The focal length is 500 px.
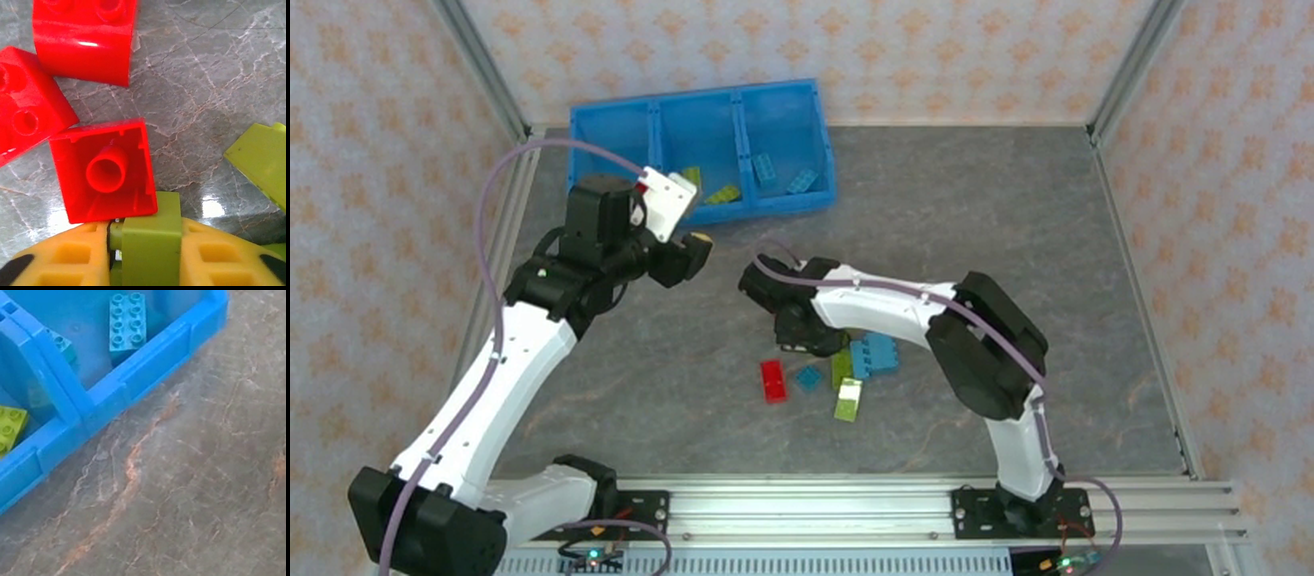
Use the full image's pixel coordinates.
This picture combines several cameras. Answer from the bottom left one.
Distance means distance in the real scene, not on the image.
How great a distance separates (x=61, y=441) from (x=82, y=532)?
70 mm

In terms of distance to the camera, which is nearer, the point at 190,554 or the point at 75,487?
the point at 190,554

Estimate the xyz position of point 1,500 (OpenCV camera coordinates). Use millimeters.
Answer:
(-101, 48, 345)

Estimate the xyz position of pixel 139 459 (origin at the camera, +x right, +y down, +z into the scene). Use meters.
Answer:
(-0.003, 0.021, 0.393)

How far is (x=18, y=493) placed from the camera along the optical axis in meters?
0.354

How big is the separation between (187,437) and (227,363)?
0.082m

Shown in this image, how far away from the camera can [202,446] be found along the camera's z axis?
0.396 m

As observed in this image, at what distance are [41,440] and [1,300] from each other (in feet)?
0.321

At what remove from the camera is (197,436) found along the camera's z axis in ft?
1.313

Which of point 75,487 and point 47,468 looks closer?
point 47,468

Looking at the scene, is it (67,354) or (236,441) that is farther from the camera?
(67,354)

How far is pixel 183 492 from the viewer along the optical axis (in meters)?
0.376

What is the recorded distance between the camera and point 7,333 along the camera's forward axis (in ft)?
1.054

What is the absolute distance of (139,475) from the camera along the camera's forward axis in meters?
0.386

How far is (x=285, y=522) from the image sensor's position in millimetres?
357

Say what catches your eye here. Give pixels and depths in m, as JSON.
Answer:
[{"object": "tray", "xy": [91, 411], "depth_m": 0.357}]

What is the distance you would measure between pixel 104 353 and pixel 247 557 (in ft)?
0.715

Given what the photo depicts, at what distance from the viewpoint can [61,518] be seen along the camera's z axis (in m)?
0.371
